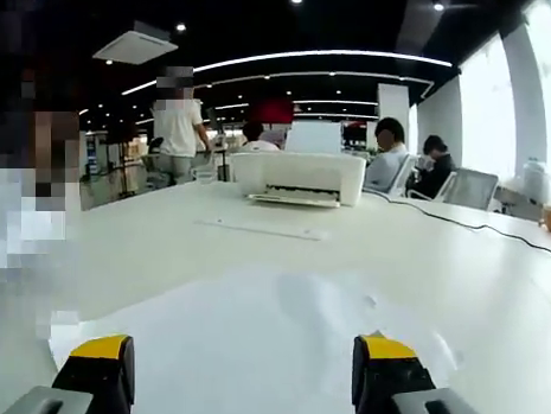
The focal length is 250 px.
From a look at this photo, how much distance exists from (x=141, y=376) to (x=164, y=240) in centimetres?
32.3

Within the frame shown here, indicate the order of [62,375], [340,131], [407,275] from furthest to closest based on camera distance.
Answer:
1. [340,131]
2. [407,275]
3. [62,375]

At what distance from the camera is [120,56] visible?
2.58m

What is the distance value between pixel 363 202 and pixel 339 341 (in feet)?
2.14

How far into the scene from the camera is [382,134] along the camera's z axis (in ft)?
5.63

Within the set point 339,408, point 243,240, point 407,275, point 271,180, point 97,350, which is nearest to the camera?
point 97,350

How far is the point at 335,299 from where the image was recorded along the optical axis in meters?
0.27

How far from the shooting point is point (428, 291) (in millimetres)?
276

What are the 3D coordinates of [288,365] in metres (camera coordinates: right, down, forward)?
(0.014, 0.127, 0.173)

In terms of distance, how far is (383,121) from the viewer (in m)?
1.71

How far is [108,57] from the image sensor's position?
2503mm

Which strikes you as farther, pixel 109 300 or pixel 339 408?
pixel 109 300

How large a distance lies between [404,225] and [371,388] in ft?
1.87

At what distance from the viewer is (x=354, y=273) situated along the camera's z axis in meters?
0.33

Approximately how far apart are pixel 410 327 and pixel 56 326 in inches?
14.96

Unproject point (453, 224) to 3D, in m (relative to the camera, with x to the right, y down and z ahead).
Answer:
(0.511, 0.037, 0.581)

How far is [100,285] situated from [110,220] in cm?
36.7

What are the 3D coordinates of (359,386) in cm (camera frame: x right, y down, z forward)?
(3.5, 6.7, 7.4)

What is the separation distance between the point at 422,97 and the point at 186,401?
6.90 meters

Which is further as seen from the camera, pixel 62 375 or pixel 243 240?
pixel 243 240

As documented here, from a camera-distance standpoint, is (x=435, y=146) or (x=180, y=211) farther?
(x=435, y=146)

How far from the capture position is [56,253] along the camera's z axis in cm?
34.1

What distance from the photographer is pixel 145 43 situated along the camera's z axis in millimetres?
2427
